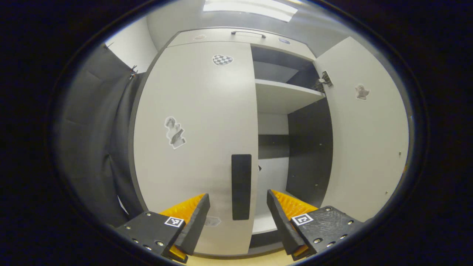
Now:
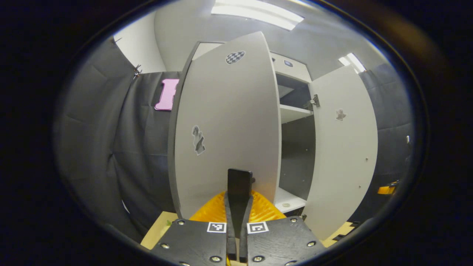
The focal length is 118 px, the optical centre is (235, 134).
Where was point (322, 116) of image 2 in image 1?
[337, 97]
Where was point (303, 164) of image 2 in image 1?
[318, 160]
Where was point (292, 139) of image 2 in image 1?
[304, 130]
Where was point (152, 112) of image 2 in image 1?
hidden
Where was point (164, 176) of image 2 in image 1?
hidden
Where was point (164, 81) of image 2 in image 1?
hidden
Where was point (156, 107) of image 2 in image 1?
hidden
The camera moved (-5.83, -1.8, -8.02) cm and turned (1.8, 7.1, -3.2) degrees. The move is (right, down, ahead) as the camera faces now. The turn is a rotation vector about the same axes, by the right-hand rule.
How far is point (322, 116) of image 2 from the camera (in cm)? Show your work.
Same point in image 1: (337, 97)
Lens distortion: too large to triangulate
Depth: about 35.0 cm
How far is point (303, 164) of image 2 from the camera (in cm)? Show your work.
Same point in image 1: (318, 160)
Lens distortion: too large to triangulate
Depth: about 45.5 cm
